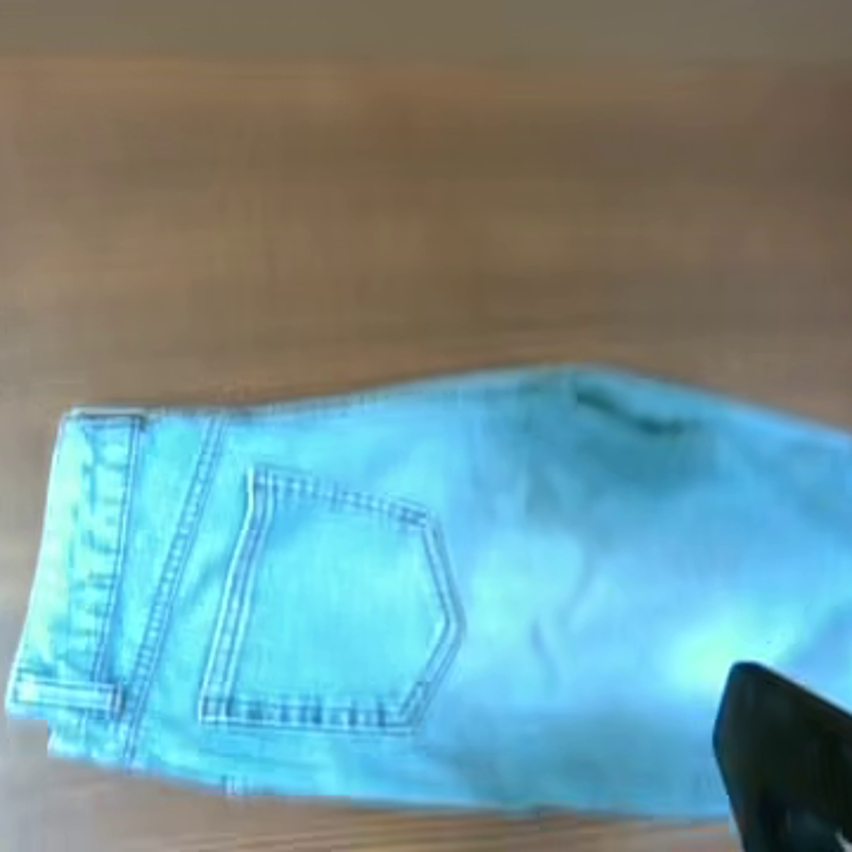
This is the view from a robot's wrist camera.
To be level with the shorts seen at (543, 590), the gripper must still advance 271 millimeters.
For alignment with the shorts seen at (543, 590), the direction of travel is right.
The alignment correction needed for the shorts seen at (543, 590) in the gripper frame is 106 millimeters right and 195 millimeters down.
